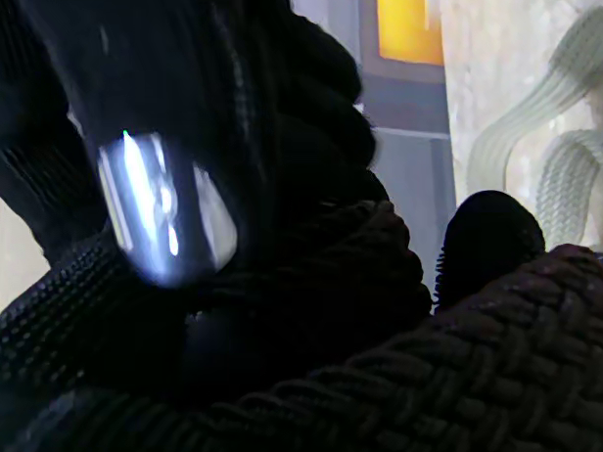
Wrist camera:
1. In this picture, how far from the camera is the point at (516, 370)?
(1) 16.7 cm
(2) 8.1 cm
2
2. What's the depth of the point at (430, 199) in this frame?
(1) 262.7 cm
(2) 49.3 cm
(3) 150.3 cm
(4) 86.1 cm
2
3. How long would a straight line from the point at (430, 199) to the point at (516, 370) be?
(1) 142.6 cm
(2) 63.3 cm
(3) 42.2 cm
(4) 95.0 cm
3
